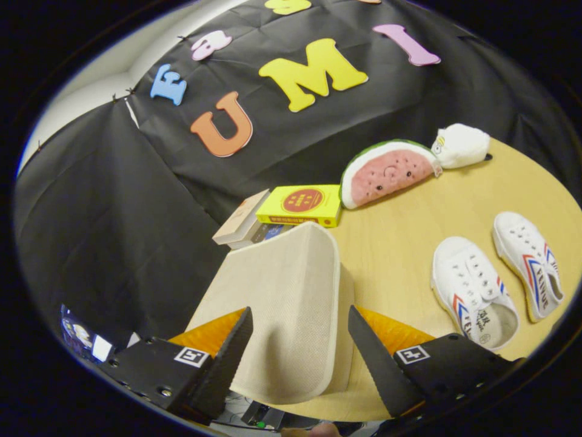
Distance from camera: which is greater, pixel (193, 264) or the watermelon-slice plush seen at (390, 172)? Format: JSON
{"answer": "pixel (193, 264)"}

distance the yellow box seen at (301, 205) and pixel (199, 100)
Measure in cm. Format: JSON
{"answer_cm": 84.9}

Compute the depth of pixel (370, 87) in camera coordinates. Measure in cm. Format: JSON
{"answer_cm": 53.5}

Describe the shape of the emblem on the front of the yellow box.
Round

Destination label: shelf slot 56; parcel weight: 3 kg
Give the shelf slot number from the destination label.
56

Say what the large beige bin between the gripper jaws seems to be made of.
Woven fabric

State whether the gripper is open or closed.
Open

